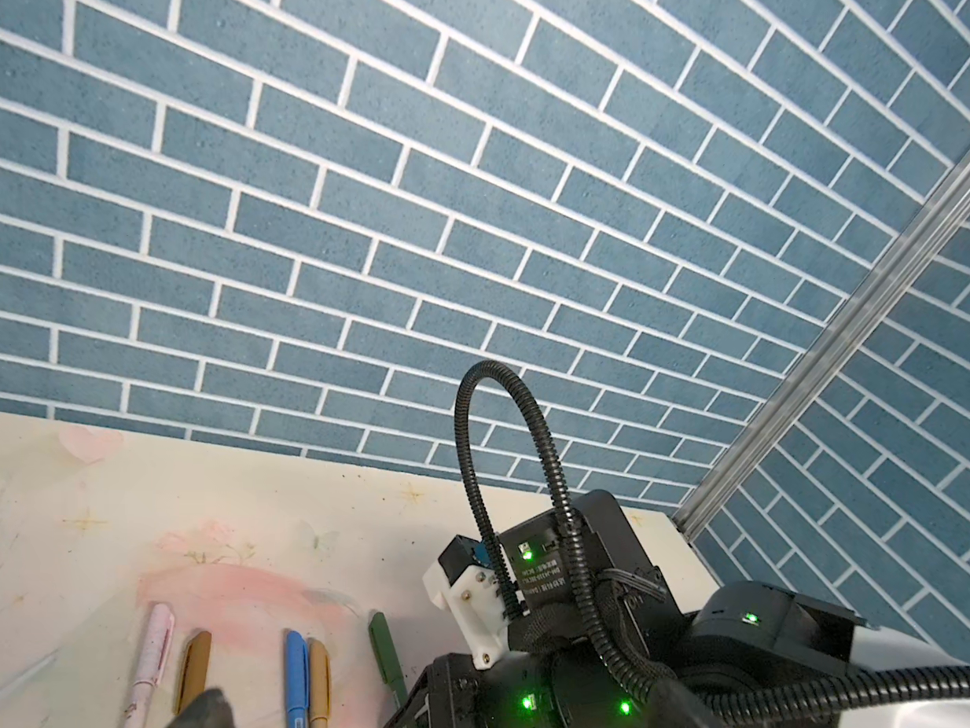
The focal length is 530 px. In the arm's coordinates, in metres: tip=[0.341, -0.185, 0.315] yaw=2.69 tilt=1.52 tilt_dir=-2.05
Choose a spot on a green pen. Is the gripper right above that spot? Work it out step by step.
Green pen: pixel (385, 654)
Going straight down, the gripper lands: below the image
Offset right in the image: about 0.086 m
Offset up in the image: about 0.228 m
Image right, in the arm's axes = (cos(yaw), sin(yaw)) = (cos(2.69), sin(2.69)) = (-0.900, 0.436)
Image up, in the arm's axes = (-sin(yaw), cos(yaw)) = (-0.436, -0.900)
Move = offset right * image right + offset up * image up = 0.086 * (-0.900, 0.436) + 0.228 * (-0.436, -0.900) = (-0.177, -0.168) m
Goal = tip + move = (0.341, -0.185) + (-0.177, -0.168) = (0.164, -0.353) m
Length of the move = sqrt((-0.177)^2 + (-0.168)^2) = 0.244 m
Lined up (within 0.02 m)? 0.244 >= 0.02, so no
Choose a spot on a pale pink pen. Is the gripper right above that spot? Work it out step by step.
Pale pink pen: pixel (159, 621)
Going straight down, the gripper lands: below the image
Offset right in the image: about -0.087 m
Offset up in the image: about 0.212 m
Image right, in the arm's axes = (cos(yaw), sin(yaw)) = (cos(2.69), sin(2.69)) = (-0.900, 0.436)
Image up, in the arm's axes = (-sin(yaw), cos(yaw)) = (-0.436, -0.900)
Move = offset right * image right + offset up * image up = -0.087 * (-0.900, 0.436) + 0.212 * (-0.436, -0.900) = (-0.014, -0.229) m
Goal = tip + move = (0.341, -0.185) + (-0.014, -0.229) = (0.327, -0.414) m
Length of the move = sqrt((-0.014)^2 + (-0.229)^2) = 0.229 m
Lined up (within 0.02 m)? 0.229 >= 0.02, so no
